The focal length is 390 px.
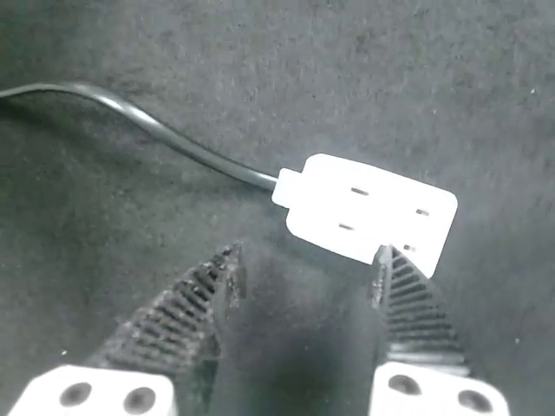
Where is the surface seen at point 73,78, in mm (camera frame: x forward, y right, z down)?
(147, -74, -46)

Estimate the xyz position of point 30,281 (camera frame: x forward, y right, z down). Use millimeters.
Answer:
(149, -91, 30)

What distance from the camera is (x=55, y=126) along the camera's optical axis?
0.147 meters

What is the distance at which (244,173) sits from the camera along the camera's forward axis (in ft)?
0.467

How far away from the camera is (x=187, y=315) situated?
94 mm

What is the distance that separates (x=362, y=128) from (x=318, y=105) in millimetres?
18

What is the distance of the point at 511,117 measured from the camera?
14.7cm

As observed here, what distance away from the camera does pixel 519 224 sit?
0.147m

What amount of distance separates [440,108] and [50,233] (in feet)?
0.501

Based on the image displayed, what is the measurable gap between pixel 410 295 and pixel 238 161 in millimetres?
78

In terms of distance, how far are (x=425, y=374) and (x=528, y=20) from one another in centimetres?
14.0

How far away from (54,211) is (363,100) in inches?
4.84

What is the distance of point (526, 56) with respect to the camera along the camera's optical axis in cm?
14.6

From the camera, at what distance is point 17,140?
14.8cm

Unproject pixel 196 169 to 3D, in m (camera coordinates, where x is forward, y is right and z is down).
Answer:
(0.147, -0.028, -0.012)

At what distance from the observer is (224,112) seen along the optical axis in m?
0.147

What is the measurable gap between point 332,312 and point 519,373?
7.5 cm

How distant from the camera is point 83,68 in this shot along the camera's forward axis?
0.148 m
